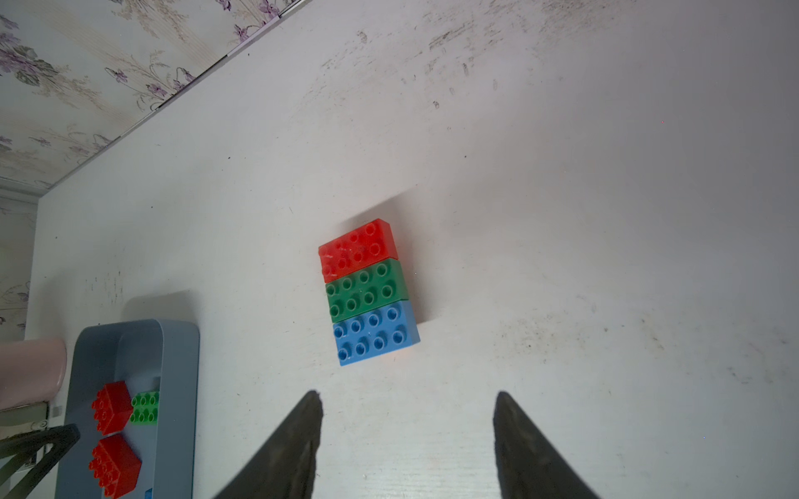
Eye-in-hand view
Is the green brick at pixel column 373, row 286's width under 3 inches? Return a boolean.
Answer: True
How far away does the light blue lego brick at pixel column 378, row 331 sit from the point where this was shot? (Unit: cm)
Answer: It's 21.3 centimetres away.
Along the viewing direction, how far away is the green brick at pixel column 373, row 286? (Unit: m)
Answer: Estimated at 0.221 metres.
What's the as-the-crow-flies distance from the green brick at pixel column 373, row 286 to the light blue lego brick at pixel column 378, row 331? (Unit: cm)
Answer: roughly 3.2 centimetres
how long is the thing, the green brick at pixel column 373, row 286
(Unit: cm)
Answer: 6.6 centimetres end to end.
